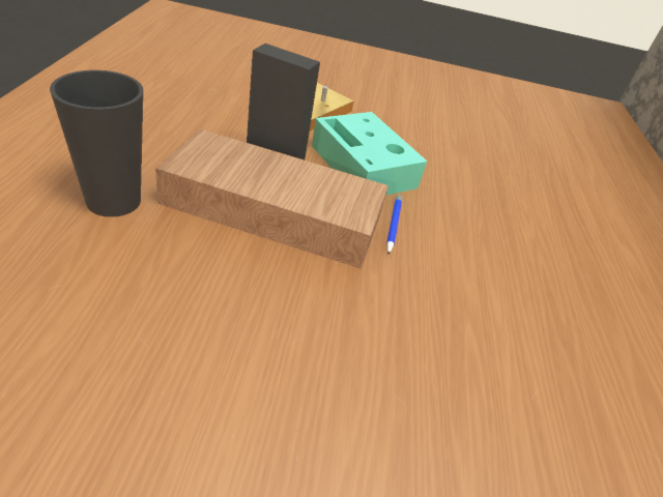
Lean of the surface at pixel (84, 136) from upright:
5°
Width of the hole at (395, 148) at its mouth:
2.1 cm
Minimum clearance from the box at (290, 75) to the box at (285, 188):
1.1 cm
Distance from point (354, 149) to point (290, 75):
11.3 cm
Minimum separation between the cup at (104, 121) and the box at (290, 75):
10.8 cm
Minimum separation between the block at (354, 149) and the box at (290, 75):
3.9 cm
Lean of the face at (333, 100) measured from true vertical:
90°
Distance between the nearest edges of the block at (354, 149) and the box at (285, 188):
2.0 cm
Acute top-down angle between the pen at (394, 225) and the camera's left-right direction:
78°
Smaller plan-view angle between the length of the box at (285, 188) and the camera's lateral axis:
16°
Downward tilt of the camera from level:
41°
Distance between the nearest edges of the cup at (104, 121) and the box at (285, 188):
1.2 cm
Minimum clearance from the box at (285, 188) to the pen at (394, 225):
1.2 cm
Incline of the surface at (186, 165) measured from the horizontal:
0°
